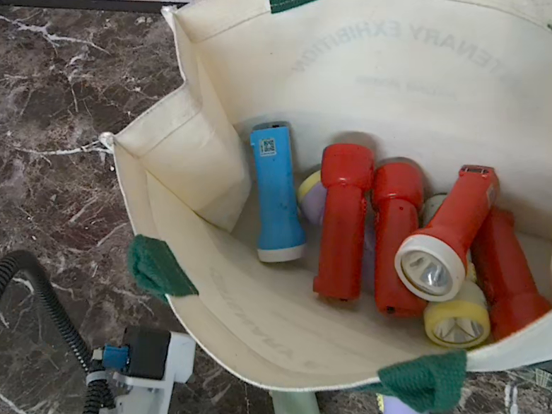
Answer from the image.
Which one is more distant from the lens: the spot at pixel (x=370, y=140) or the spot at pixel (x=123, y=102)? the spot at pixel (x=123, y=102)
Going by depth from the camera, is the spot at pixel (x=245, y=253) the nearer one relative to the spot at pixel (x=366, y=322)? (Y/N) N
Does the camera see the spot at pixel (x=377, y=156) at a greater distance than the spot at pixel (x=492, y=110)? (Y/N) Y
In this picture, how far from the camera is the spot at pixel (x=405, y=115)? 0.390 m
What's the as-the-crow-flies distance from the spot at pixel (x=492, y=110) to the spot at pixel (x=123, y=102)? 0.443 m
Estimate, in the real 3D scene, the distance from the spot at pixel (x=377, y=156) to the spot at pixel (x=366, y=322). 0.141 m
